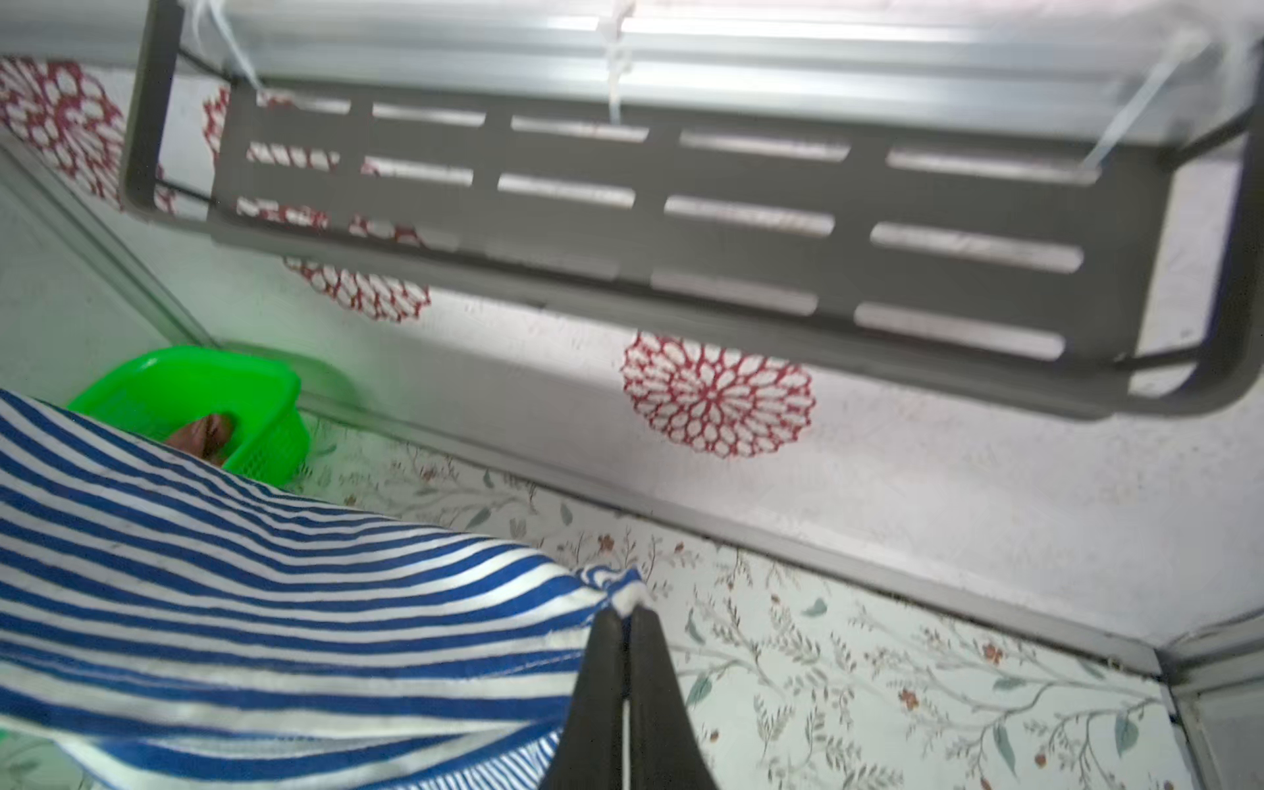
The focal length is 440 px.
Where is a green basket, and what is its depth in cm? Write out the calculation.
Location: (178, 385)
Edges: (121, 365), (309, 438)
Apparent size = √((309 − 121)² + (438 − 365)²) = 202 px
True size ≈ 24.9 cm
Distance from the camera = focal length × true size / apparent size = 440 × 24.9 / 202 = 54.2 cm
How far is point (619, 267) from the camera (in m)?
0.216
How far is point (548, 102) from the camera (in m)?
0.225
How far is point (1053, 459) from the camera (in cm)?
32.6
